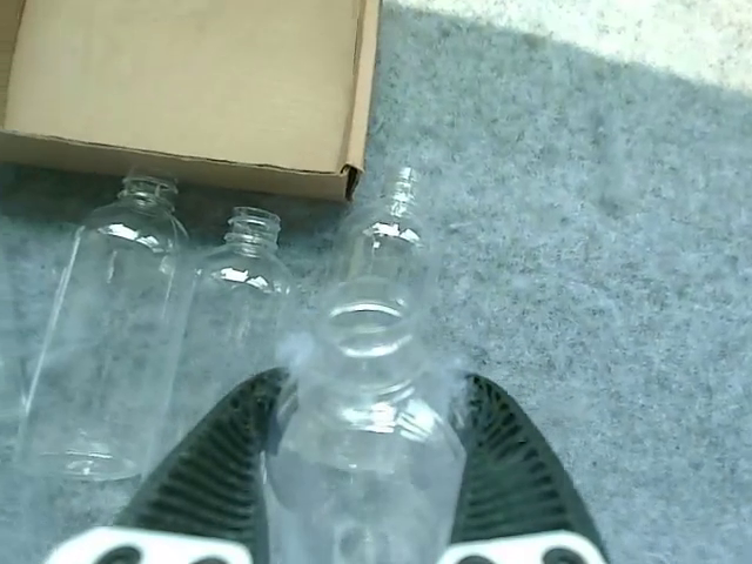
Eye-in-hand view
The camera defines the axes x right, y down, z forward. What's the position of the bottle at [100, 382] relative to it in cm?

(-11.1, 3.8, 20.5)

